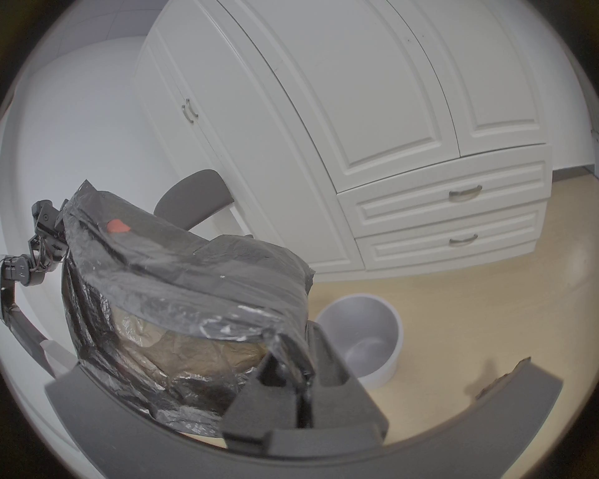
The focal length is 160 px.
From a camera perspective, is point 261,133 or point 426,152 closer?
point 426,152

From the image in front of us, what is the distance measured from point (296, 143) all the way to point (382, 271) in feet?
2.00

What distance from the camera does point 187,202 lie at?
0.61m

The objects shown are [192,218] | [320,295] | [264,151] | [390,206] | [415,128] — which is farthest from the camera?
[320,295]

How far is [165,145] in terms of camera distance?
0.68 m

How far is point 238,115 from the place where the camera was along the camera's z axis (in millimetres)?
468

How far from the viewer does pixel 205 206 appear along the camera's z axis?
63.6 cm

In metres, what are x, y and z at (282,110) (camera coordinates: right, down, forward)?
(-0.052, -0.400, 0.417)

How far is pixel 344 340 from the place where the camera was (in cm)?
47.5

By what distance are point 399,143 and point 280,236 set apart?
596 mm

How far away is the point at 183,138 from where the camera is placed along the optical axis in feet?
2.00

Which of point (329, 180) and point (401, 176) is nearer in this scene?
point (401, 176)

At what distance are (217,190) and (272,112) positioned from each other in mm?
389

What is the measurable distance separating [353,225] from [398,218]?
0.521ft

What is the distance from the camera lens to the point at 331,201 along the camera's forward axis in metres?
0.55

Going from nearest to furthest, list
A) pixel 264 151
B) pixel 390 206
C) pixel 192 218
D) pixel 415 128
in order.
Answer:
pixel 415 128
pixel 390 206
pixel 264 151
pixel 192 218

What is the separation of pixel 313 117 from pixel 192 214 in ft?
2.00

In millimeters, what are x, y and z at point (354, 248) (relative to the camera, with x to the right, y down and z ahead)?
(226, 33, 636)

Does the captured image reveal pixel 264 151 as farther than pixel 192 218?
No

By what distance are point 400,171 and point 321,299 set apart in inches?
25.41

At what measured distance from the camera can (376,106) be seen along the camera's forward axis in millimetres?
324

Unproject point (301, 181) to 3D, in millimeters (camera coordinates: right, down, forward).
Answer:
(9, -208, 549)

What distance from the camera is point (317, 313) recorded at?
702 mm
